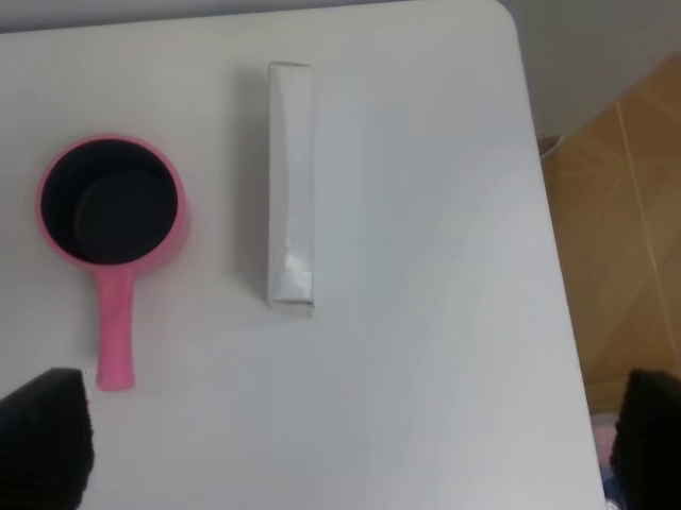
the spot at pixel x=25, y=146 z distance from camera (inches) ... 17.7
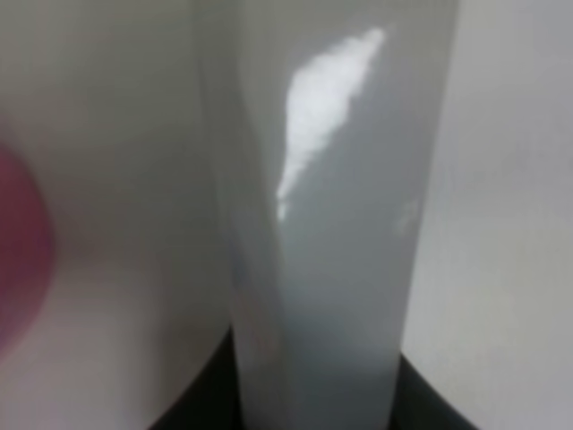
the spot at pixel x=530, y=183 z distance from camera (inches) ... 6.8
